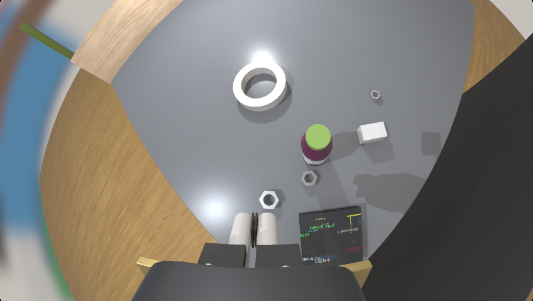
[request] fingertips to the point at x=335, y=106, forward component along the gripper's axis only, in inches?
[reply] roughly 9.6 inches
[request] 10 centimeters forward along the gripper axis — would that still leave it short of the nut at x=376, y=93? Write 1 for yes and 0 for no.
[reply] 1
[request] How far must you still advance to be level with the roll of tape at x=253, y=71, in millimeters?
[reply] roughly 304 millimeters
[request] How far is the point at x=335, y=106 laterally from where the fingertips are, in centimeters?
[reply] right 14.6 centimeters
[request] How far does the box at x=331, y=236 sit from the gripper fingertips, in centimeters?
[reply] roughly 20.9 centimeters
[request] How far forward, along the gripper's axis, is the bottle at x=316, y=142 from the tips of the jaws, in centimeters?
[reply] roughly 9.3 centimeters
